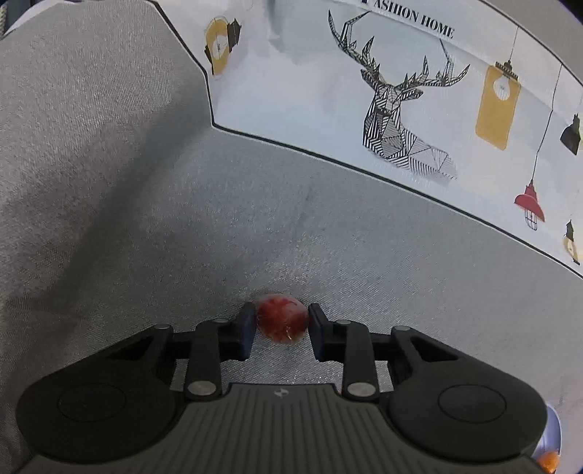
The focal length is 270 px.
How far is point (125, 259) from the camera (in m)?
0.176
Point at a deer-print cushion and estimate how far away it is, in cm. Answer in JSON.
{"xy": [394, 109], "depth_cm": 27.5}
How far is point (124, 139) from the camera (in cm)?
12.8
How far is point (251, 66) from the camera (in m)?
0.266
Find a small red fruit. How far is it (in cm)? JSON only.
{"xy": [282, 318], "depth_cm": 14.4}
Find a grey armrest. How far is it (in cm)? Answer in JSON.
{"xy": [91, 128], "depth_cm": 10.3}
